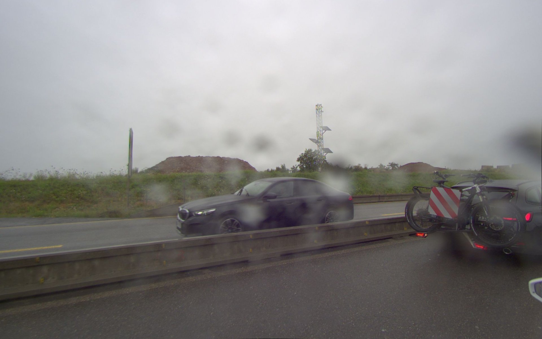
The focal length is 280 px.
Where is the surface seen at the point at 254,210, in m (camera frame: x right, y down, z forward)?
(-0.45, 0.89, 6.65)

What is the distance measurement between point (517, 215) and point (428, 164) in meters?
1.42

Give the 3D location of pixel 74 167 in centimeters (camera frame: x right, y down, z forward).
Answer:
(-1425, -30, 1998)

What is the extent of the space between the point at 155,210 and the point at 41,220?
3618 mm

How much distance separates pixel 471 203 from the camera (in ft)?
14.7

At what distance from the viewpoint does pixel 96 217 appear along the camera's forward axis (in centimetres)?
1042

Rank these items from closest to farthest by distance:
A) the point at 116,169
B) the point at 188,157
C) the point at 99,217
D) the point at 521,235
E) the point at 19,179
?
the point at 521,235 < the point at 99,217 < the point at 19,179 < the point at 116,169 < the point at 188,157

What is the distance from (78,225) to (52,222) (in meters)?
1.50

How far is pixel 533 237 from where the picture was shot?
4278 millimetres

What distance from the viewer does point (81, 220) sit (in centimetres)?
946

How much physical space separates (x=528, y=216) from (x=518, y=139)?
4.16 feet

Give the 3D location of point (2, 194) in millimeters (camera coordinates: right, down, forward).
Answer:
(-14762, 1184, 15190)

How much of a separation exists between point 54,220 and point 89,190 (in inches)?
328

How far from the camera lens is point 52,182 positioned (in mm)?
16945

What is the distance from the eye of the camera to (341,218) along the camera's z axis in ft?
21.8

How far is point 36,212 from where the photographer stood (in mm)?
11923

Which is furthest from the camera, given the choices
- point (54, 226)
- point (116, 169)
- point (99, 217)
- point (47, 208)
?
point (116, 169)

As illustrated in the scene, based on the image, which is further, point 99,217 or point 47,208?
point 47,208

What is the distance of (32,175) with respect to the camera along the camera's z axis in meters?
18.6

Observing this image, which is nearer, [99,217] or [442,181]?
[442,181]

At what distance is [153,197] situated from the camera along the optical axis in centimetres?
1740

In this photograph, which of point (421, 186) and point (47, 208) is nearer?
point (421, 186)

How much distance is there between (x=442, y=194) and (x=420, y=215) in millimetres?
489
